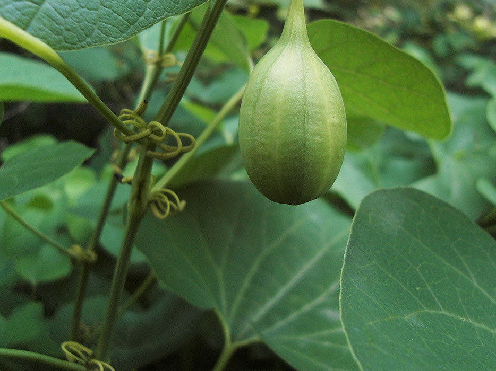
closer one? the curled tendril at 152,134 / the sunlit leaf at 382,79 The curled tendril.
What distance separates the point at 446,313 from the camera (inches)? 4.3 inches.
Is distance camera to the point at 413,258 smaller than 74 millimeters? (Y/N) N.
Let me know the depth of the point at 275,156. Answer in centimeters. 9.7 centimeters.
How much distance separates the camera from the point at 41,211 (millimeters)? 194 millimeters.
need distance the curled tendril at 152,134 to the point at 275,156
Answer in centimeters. 2.4 centimeters.
